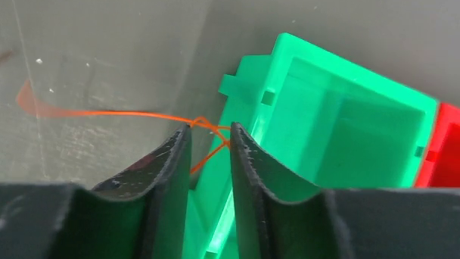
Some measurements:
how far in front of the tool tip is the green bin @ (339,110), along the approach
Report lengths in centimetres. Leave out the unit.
6.8
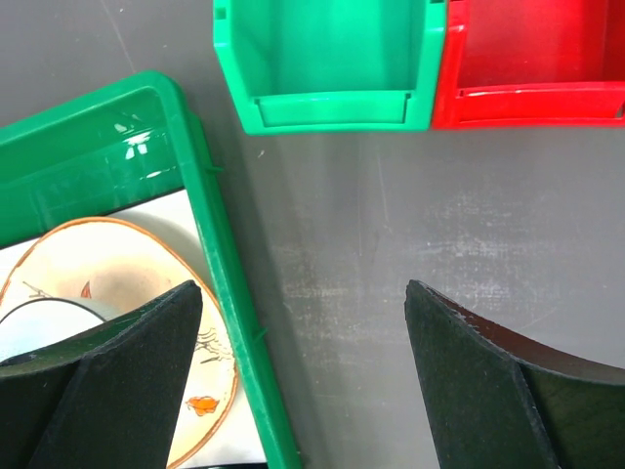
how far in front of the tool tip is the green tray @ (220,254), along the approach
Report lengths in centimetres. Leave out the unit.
6.6
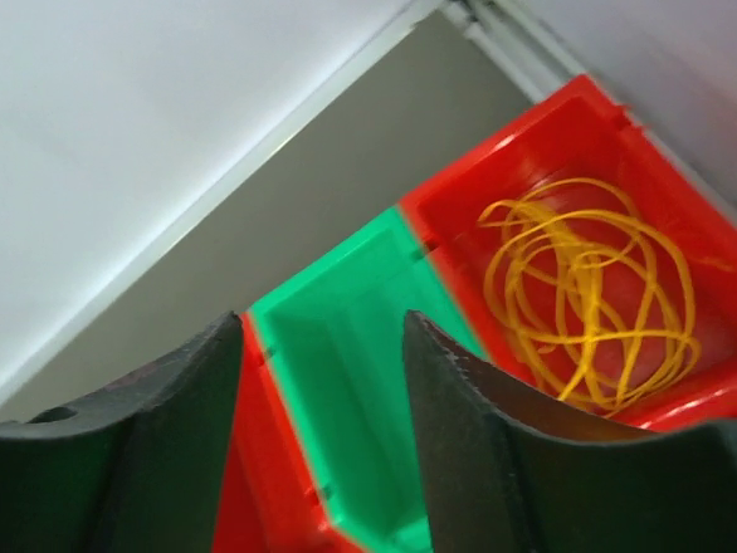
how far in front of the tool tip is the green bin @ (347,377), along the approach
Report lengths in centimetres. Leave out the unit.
8.5
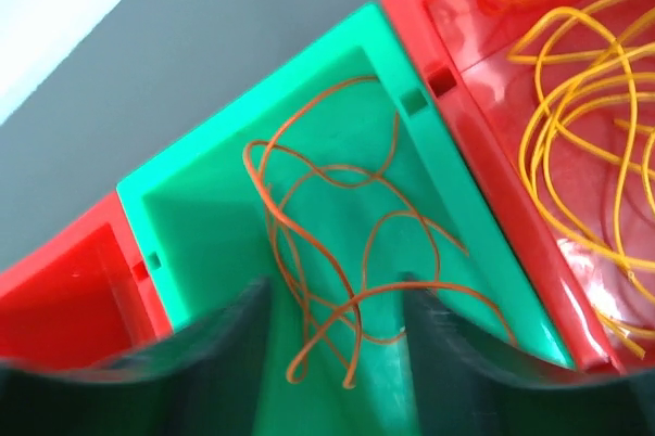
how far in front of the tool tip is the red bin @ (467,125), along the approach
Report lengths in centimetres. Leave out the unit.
1.9
